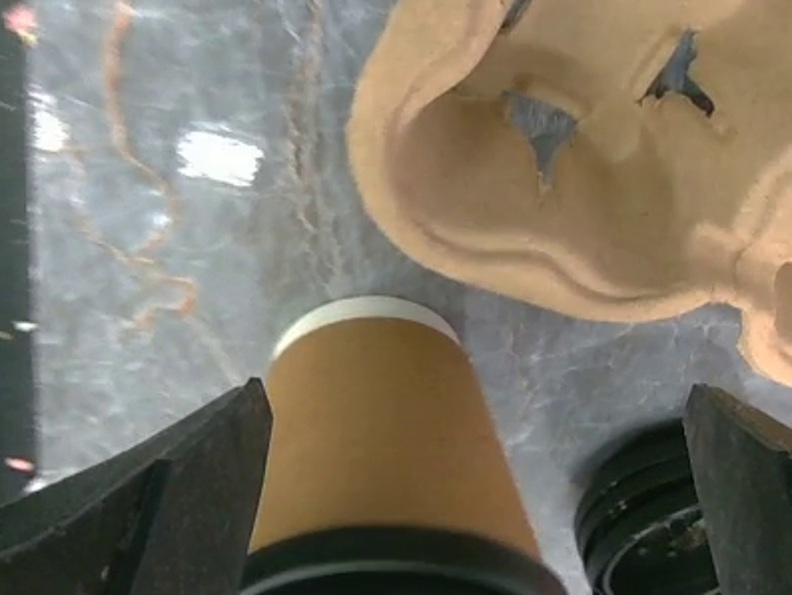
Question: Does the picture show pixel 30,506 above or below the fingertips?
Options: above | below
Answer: below

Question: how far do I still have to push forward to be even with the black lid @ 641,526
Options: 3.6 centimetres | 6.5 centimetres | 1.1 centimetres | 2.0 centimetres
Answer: 3.6 centimetres

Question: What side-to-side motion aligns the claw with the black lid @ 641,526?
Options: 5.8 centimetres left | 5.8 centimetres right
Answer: 5.8 centimetres right

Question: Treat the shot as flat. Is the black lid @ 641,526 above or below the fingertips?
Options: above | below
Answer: below

